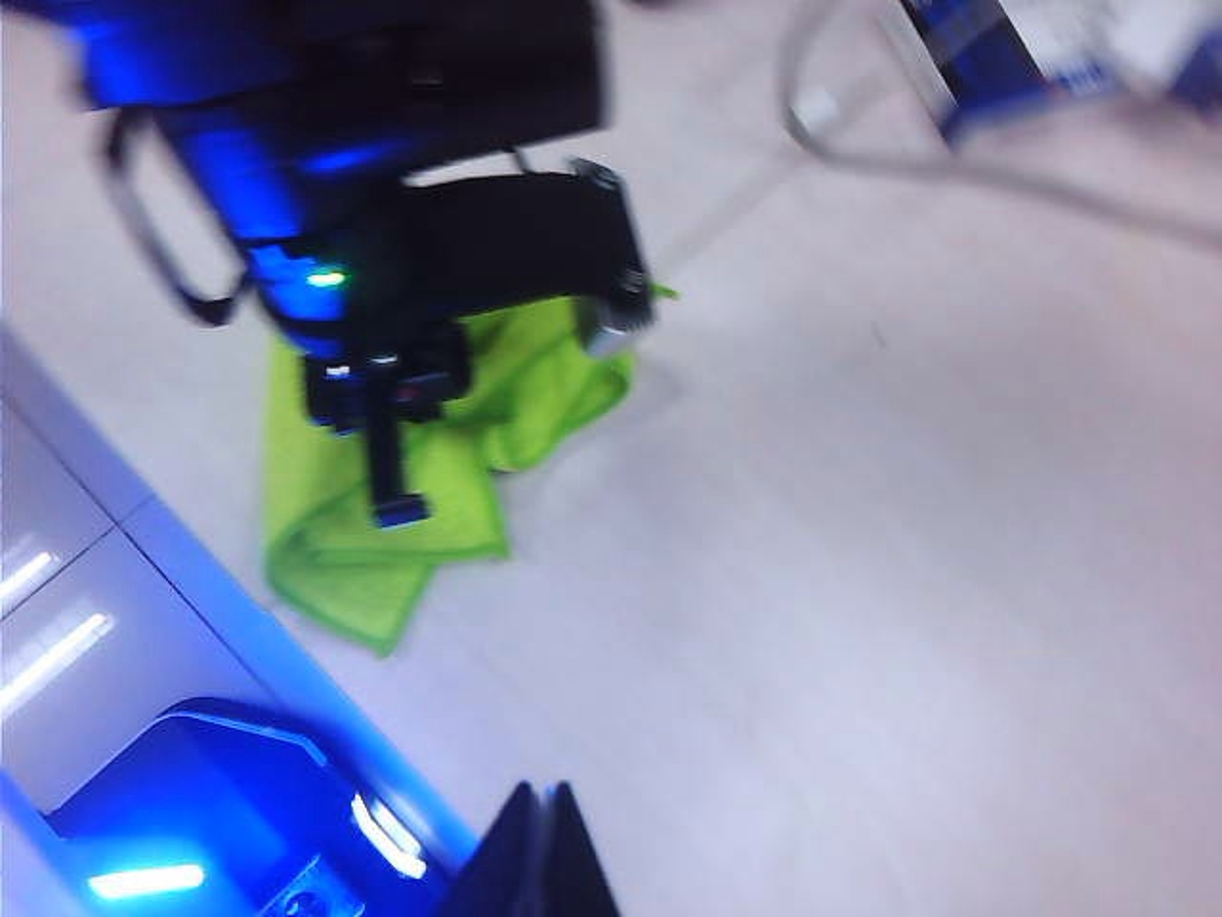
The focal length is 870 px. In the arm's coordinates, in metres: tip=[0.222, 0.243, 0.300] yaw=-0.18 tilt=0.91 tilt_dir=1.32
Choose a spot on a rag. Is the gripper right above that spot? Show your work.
Rag: pixel (354, 545)
Going straight down, the gripper lands at: (545, 783)
Error right in the image ≈ -0.084 m
Error up in the image ≈ 0.091 m
Image right, in the arm's axes = (cos(yaw), sin(yaw)) = (cos(-0.18), sin(-0.18)) = (0.984, -0.179)
Image up, in the arm's axes = (-sin(yaw), cos(yaw)) = (0.179, 0.984)
Move = error right * image right + error up * image up = -0.084 * (0.984, -0.179) + 0.091 * (0.179, 0.984) = (-0.066, 0.105) m
Target = tip + move = (0.222, 0.243) + (-0.066, 0.105) = (0.156, 0.348) m
Distance to move = sqrt((-0.066)^2 + 0.105^2) = 0.124 m
Lined up (within 0.02 m)? 0.124 >= 0.02, so no
